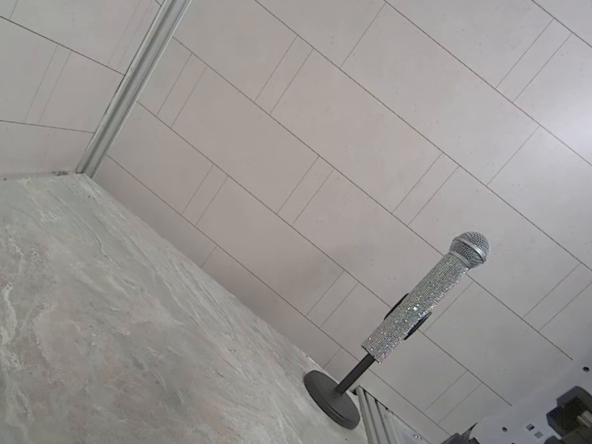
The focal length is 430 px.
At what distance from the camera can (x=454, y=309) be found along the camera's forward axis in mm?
899

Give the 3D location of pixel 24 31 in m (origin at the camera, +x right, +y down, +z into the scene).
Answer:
(-0.327, -0.216, 0.485)

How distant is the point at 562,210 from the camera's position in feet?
2.865

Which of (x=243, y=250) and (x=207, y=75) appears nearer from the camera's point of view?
(x=207, y=75)

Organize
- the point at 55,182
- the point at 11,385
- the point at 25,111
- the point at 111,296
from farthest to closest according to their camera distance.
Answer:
1. the point at 55,182
2. the point at 25,111
3. the point at 111,296
4. the point at 11,385

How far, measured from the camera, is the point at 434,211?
86.8cm

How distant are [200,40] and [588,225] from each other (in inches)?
29.37

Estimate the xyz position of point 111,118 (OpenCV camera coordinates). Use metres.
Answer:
(-0.356, -0.186, 0.794)

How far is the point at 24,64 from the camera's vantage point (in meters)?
0.519

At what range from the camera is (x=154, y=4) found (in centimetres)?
73.7

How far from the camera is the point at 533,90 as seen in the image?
0.838 meters

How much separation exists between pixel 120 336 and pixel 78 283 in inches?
3.50

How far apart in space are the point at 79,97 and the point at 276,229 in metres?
0.421

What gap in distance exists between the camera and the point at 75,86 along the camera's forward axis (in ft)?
2.121

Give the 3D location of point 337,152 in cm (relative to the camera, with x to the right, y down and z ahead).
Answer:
(6.4, -11.5, 84.6)

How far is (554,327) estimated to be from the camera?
0.906 m

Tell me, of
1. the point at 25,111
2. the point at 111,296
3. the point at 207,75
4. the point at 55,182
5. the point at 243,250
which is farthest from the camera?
the point at 243,250

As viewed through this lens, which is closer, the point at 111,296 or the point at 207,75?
the point at 111,296

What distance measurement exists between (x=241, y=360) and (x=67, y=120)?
0.470 meters

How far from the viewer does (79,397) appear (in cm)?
35.0

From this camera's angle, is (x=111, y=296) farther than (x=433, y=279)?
No

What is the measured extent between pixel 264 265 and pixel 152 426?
1.657ft

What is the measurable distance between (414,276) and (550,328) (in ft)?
0.848
